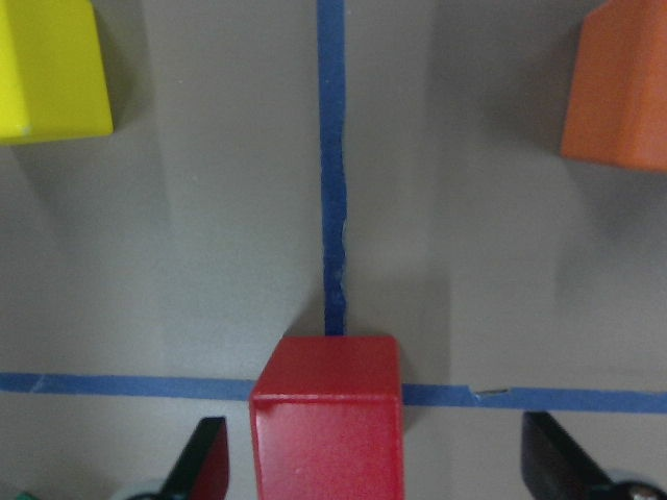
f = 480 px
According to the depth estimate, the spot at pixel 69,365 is 219 millimetres from the camera.
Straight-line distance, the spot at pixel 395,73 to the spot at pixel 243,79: 57 millimetres.
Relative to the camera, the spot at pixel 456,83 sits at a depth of 174 millimetres.
